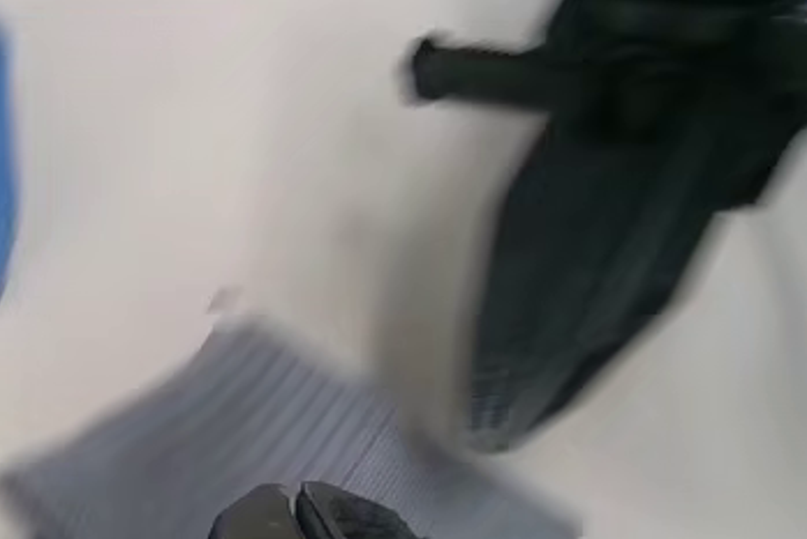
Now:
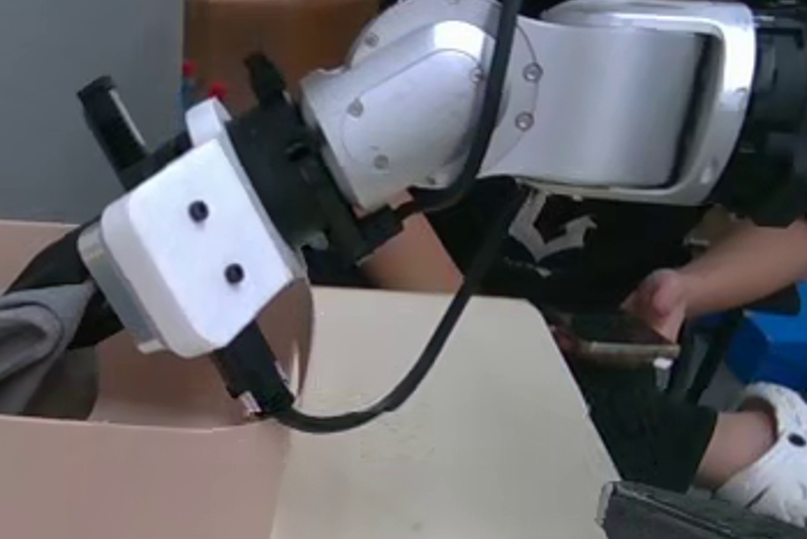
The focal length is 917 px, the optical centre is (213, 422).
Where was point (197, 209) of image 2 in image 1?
out of view
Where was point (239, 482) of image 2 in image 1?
out of view
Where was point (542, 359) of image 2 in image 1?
out of view
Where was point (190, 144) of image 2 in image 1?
out of view
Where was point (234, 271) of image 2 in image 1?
out of view
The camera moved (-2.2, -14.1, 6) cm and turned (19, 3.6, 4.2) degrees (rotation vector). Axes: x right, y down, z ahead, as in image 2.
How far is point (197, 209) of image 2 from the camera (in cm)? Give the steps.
Same point in image 1: out of view, so can't triangulate
Depth ≈ 24.5 cm
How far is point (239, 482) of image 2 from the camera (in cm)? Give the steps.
Same point in image 1: out of view, so can't triangulate
Depth ≈ 29.7 cm
